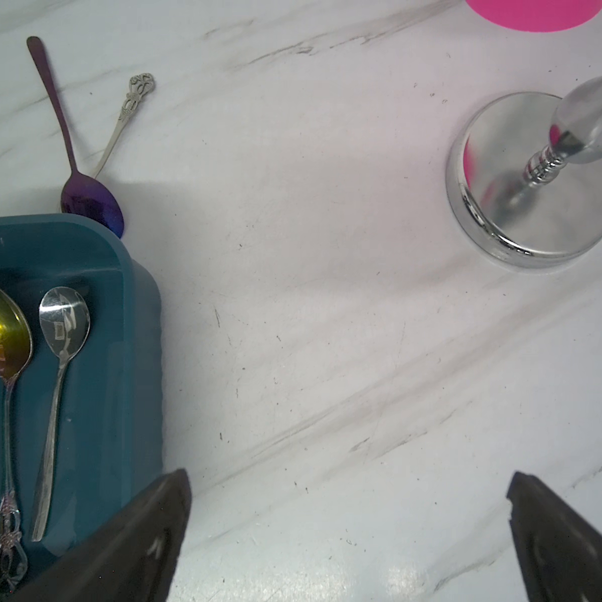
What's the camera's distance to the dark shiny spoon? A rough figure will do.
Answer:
around 0.27 meters
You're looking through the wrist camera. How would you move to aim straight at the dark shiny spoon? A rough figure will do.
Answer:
0.21 meters left; 0.04 meters up
